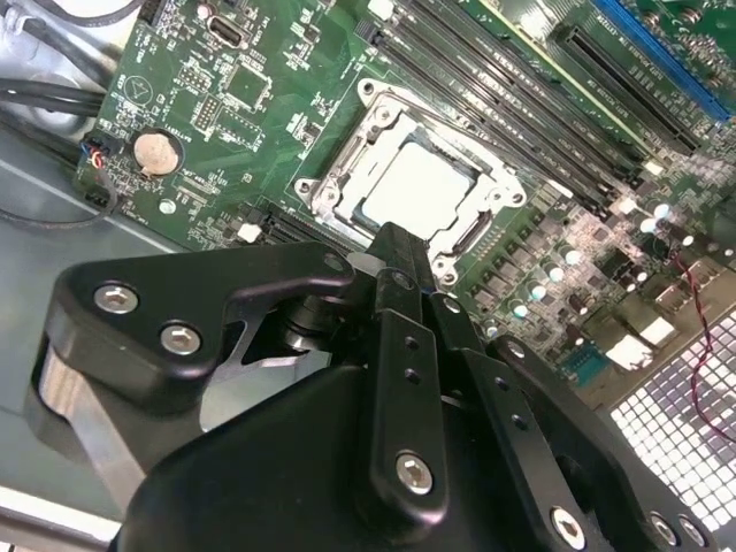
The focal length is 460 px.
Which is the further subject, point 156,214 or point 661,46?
point 156,214

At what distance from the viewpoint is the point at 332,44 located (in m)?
0.200

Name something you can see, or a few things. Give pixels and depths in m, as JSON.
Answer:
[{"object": "cpu", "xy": [420, 185], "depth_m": 0.224}]

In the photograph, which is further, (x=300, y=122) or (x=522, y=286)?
(x=522, y=286)

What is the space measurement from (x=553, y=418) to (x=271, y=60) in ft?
0.596

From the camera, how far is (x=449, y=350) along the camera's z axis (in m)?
0.109

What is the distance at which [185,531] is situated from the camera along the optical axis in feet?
0.169

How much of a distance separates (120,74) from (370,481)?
0.213m

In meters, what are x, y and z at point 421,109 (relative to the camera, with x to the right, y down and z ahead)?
(0.025, -0.073, 0.204)

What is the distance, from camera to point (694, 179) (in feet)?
0.778

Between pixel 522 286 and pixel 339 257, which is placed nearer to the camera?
pixel 339 257

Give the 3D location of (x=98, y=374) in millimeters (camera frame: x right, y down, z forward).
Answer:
(-41, 16, 69)

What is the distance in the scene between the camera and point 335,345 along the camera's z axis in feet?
0.389

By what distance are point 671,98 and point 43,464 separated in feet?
0.934

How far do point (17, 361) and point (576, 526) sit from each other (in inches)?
6.17

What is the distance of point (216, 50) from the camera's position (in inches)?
7.82

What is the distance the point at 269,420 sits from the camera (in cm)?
7.1

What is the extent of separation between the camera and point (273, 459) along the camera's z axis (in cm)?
6.5
